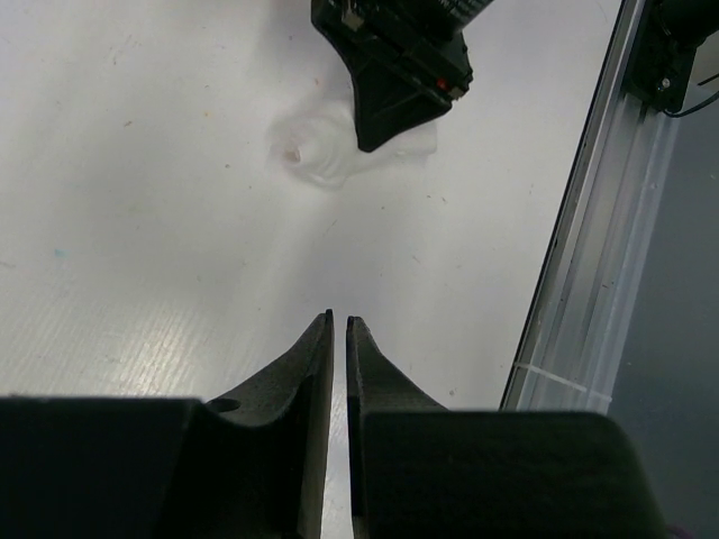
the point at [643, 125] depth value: 45 cm
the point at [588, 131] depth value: 43 cm
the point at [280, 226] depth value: 34 cm
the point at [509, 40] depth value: 42 cm
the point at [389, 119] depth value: 30 cm
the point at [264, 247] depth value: 33 cm
